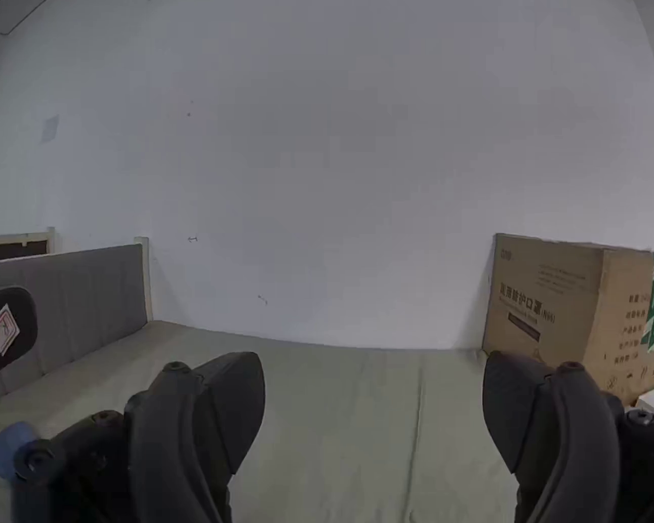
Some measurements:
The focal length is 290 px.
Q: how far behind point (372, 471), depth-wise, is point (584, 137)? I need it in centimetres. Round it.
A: 37
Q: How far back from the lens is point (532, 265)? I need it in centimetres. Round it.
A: 75
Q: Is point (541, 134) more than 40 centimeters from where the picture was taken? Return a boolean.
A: True
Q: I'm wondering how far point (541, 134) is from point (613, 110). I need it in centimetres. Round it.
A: 57
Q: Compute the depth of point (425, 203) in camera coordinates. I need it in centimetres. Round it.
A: 104
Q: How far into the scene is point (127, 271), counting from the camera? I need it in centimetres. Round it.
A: 106
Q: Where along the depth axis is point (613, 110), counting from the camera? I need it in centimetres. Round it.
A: 80
